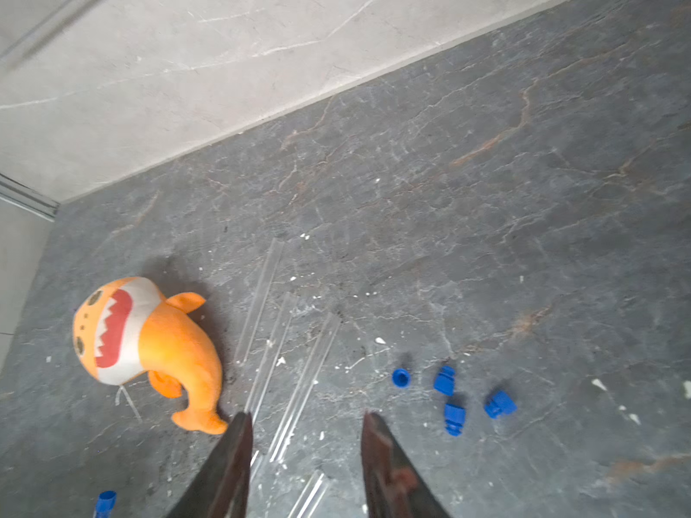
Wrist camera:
how far forward along the gripper's pointing direction is the orange shark plush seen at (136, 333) relative to the finger tips
(in inches)
7.4 inches.
Left or right of the gripper: the orange shark plush?
Left.
